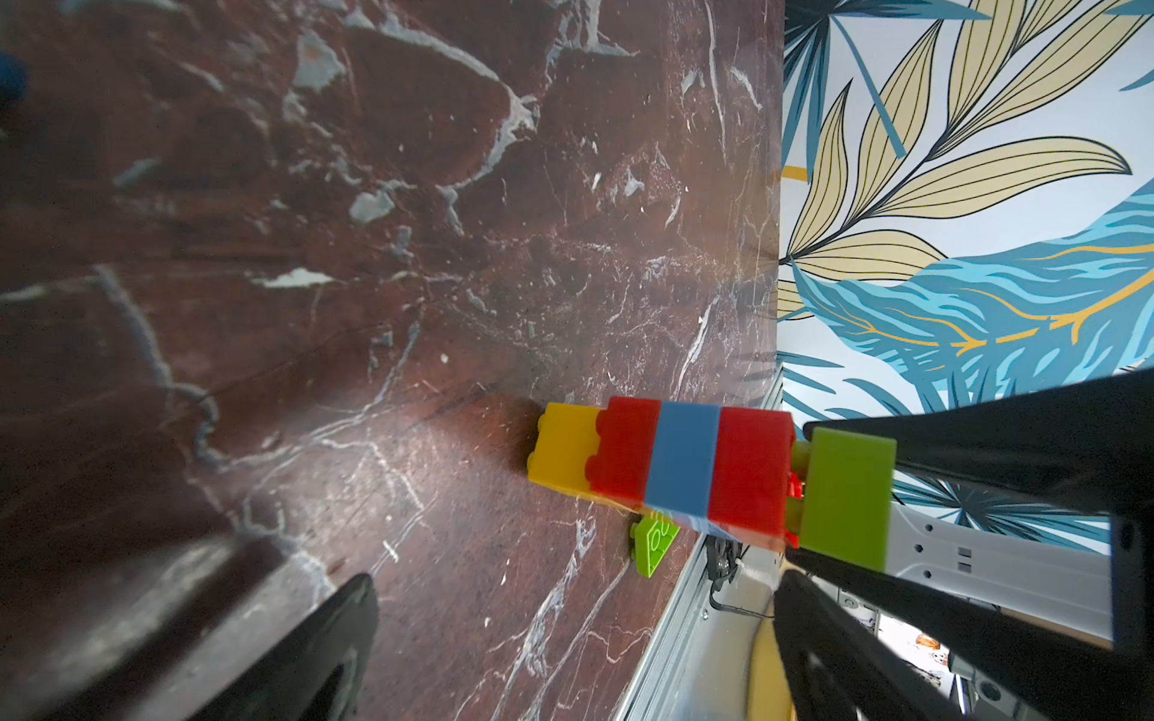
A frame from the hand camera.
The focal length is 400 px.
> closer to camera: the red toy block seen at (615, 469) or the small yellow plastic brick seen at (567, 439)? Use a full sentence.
Of the red toy block seen at (615, 469) and the small yellow plastic brick seen at (567, 439), the lower depth value goes to the red toy block.
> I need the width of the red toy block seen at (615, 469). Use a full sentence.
A grasp on the red toy block seen at (615, 469) requires a jaw opening of about 1.9 centimeters.
